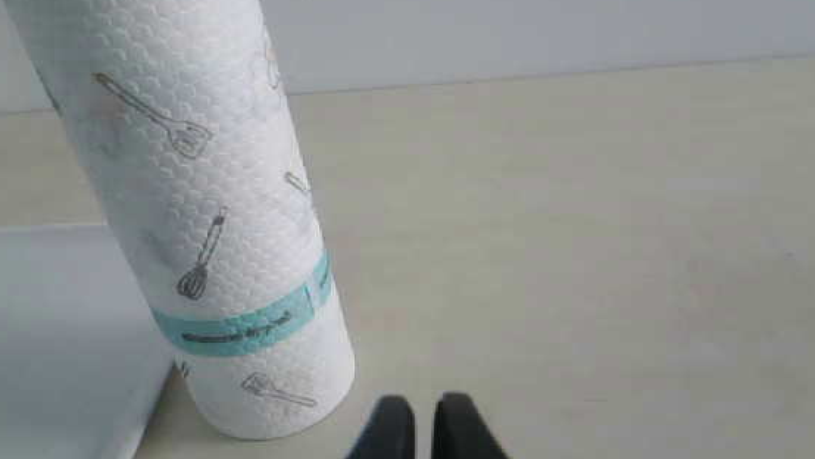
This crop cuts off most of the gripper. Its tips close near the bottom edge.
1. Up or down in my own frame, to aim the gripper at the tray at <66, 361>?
Down
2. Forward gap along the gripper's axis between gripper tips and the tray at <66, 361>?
25.7 cm
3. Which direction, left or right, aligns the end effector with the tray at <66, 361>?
Left
